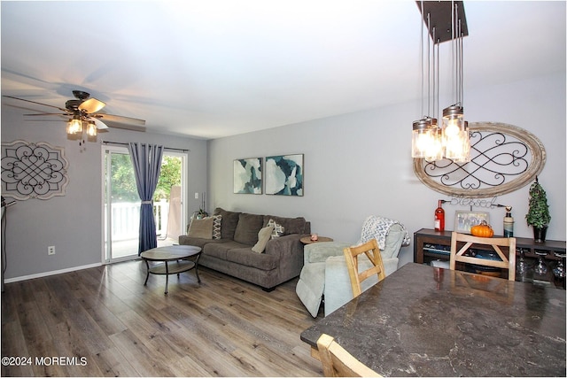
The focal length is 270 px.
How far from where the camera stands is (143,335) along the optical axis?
247 centimetres

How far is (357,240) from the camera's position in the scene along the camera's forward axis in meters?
3.78

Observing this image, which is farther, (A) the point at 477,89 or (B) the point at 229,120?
(B) the point at 229,120

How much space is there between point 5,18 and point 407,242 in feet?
12.6

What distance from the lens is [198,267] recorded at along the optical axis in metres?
4.45

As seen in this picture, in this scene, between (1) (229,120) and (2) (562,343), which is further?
(1) (229,120)

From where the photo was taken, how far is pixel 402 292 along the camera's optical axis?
153 centimetres

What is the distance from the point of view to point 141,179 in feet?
16.4

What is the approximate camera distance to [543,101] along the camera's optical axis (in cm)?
258

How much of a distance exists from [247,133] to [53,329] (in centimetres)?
396

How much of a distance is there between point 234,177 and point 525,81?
455 centimetres

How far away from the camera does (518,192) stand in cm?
271

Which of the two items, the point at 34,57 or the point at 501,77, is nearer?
the point at 34,57

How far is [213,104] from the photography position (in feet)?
11.3

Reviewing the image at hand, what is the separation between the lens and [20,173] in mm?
3811

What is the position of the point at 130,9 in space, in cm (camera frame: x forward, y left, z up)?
(161, 91, 108)

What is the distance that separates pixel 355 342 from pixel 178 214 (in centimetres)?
586

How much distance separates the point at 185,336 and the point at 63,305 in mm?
1724

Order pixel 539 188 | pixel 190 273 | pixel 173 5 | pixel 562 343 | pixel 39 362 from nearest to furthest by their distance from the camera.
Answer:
pixel 562 343 < pixel 173 5 < pixel 39 362 < pixel 539 188 < pixel 190 273

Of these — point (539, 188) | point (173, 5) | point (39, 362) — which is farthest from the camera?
point (539, 188)

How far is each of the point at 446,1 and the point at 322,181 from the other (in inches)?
113

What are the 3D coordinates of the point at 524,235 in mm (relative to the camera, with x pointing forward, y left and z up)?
(2684, -2396, -459)

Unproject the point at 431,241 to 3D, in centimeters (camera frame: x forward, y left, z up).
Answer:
(281, -155, -55)
